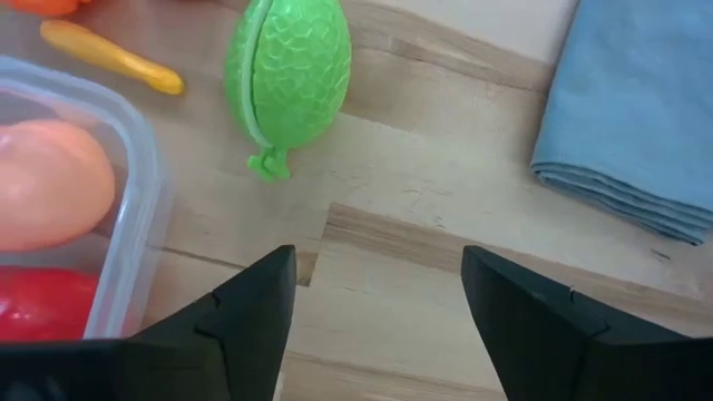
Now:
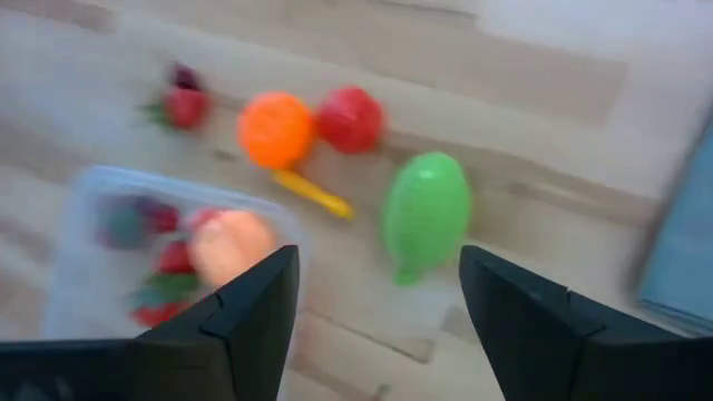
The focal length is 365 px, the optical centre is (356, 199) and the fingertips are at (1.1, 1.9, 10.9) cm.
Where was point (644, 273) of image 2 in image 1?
[538, 137]
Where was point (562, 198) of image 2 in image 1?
[450, 60]
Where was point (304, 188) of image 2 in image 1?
[104, 52]
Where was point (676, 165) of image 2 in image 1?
[561, 25]
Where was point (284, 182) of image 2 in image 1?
[64, 41]
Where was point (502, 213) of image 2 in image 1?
[385, 78]
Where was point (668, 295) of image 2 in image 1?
[565, 153]
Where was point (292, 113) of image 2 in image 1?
out of view
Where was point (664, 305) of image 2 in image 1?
[561, 163]
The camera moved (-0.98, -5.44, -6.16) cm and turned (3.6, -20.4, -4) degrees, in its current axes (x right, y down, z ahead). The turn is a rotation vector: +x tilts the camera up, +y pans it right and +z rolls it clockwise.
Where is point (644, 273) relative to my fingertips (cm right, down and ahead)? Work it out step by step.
Match in image 1: (538, 137)
Lens distortion: small
With the camera's turn undone = (538, 137) rotated by (-3.6, 20.4, 4) degrees = (748, 167)
Disparity in y = 167 - 273 = -106 px
Pixels from centre = 167 - 199 = -32 px
Depth = (focal length * move down - pixels from centre * move ahead) / disparity = (365 * (-5.44) - (-32) * (-6.16)) / (-106) = (-1985.6 - 197.12) / (-106) = -2182.72 / (-106) = 20.6 cm
Right of the camera: about 16.5 cm
Down from the camera: about 4.3 cm
Offset = (right, down, depth) - fingertips = (16.5, 4.3, 20.6) - (1.1, 1.9, 10.9) = (15.4, 2.4, 9.7) cm
Is that point where the fingertips would close? no
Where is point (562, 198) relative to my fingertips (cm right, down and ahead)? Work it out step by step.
Match in image 1: (450, 60)
Lens distortion: small
With the camera's turn undone = (450, 60) rotated by (-3.6, 20.4, 4) degrees = (617, 76)
Disparity in y = 76 - 198 = -122 px
Pixels from centre = 76 - 199 = -123 px
Depth = (focal length * move down - pixels from centre * move ahead) / disparity = (365 * (-5.44) - (-123) * (-6.16)) / (-122) = (-1985.6 - 757.68) / (-122) = -2743.28 / (-122) = 22.5 cm
Right of the camera = (x - centre x) * depth / focal length = (562 - 356) * 22.5 / 365 = 12.7 cm
Down from the camera = (y - centre y) * depth / focal length = (198 - 199) * 22.5 / 365 = -0.1 cm
Offset = (right, down, depth) - fingertips = (12.7, -0.1, 22.5) - (1.1, 1.9, 10.9) = (11.6, -2.0, 11.6) cm
Is that point where the fingertips would close? no
